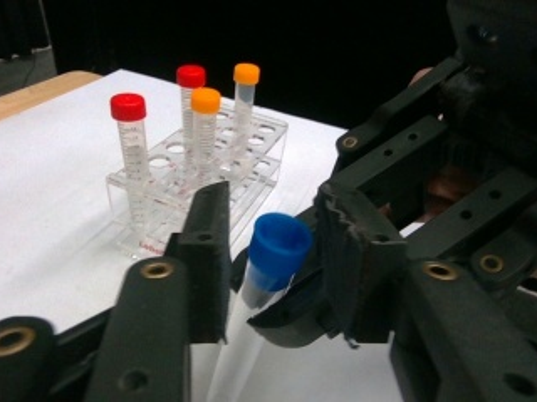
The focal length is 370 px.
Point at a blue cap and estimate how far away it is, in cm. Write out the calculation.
Position in the image: (279, 245)
Endpoints: (256, 286), (292, 216)
Span in the image = sqrt((292 - 256)^2 + (286 - 216)^2) = 79 px
Actual span ≈ 2.2 cm
Depth = focal length * actual span / span in the image = 370 * 2.2 / 79 = 10.3 cm
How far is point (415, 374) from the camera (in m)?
0.06
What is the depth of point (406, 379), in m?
0.07
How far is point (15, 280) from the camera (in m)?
0.26
